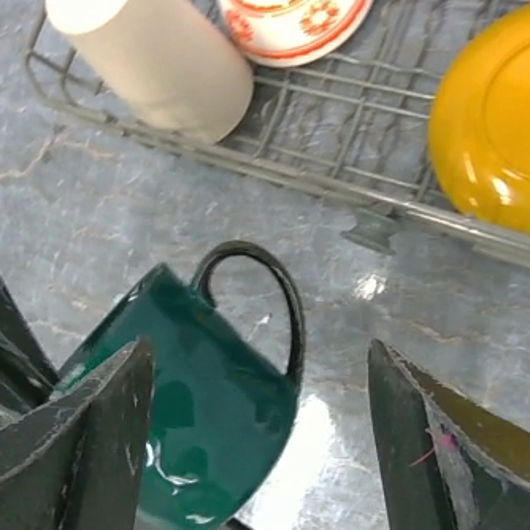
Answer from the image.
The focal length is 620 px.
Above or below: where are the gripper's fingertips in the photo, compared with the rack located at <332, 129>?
In the photo, the gripper's fingertips are below the rack located at <332, 129>.
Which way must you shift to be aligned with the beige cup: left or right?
Looks like left.
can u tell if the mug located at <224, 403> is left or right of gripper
Confirmed: left.
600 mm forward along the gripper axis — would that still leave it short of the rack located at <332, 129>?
No
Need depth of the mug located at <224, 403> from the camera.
236 mm.
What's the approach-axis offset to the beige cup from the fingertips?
240 mm.
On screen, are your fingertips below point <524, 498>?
No.
